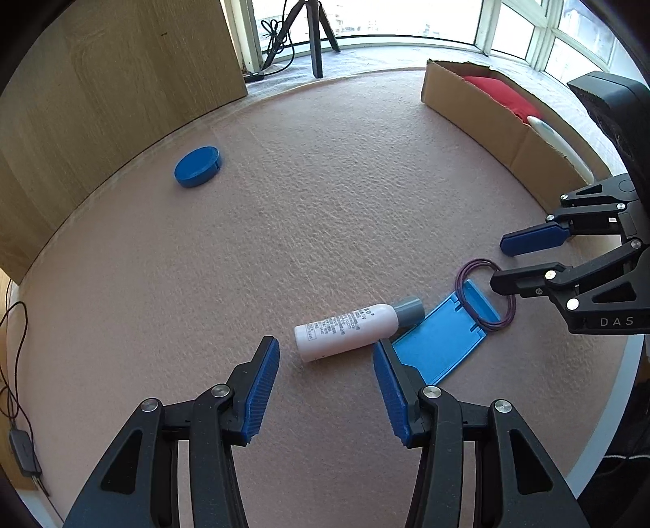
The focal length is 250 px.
1. Is pixel (429,93) or is pixel (350,464) the farther one from the camera?
1) pixel (350,464)
2) pixel (429,93)
2
2. What's the depth to pixel (338,146)?
1) 0.21 m
2) 0.10 m
1
3. What's the depth to pixel (373,342)?
1) 0.26 m
2) 0.13 m
2
